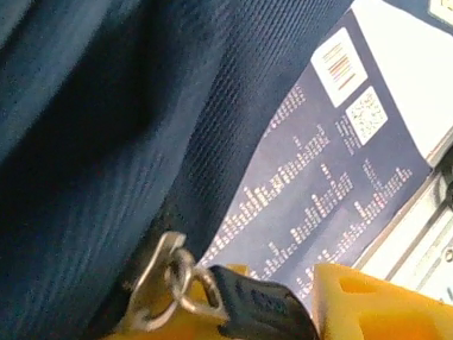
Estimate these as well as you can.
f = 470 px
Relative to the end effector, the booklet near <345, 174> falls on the right.
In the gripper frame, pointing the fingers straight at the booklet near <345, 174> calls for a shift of 3.8 centimetres to the right and 7.3 centimetres down.
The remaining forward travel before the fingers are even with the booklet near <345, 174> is 15.5 centimetres.
